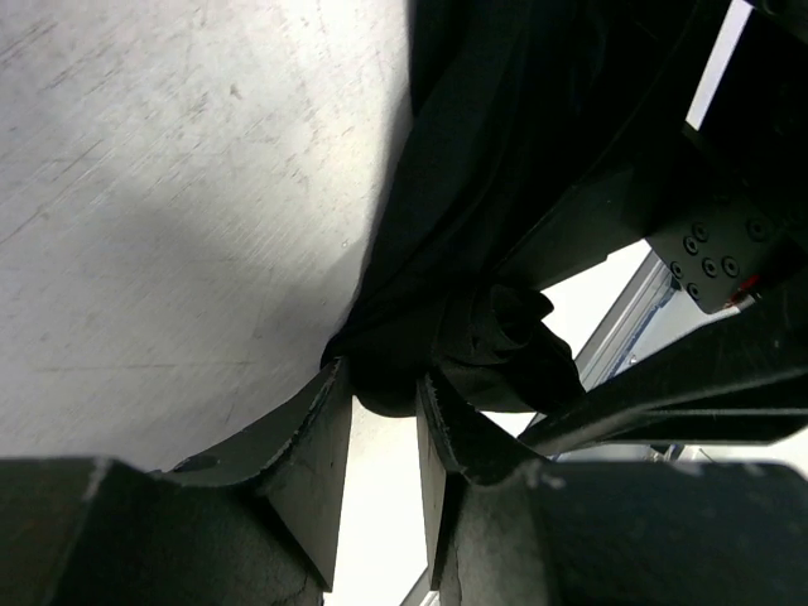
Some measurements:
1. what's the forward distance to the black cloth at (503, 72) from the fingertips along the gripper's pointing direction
Around 6.3 cm
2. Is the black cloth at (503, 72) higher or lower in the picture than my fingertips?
Higher
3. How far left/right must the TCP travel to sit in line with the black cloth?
3.3 cm right
